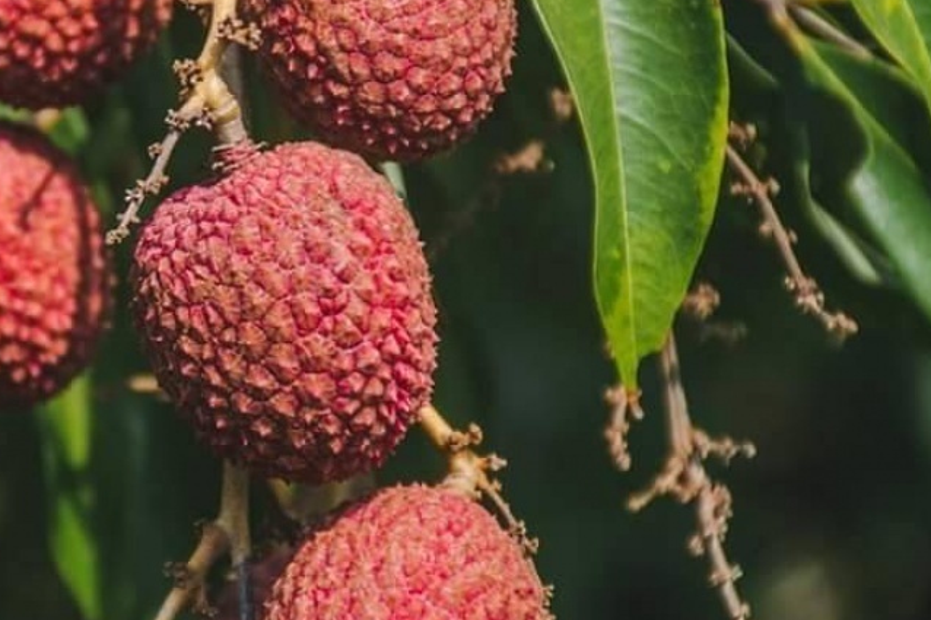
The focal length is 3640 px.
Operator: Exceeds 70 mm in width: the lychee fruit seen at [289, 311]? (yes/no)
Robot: no
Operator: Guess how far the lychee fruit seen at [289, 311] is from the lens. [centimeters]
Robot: 38.0
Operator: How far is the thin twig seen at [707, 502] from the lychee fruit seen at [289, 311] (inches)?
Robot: 2.9
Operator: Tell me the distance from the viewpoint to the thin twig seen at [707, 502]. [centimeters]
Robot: 42.7
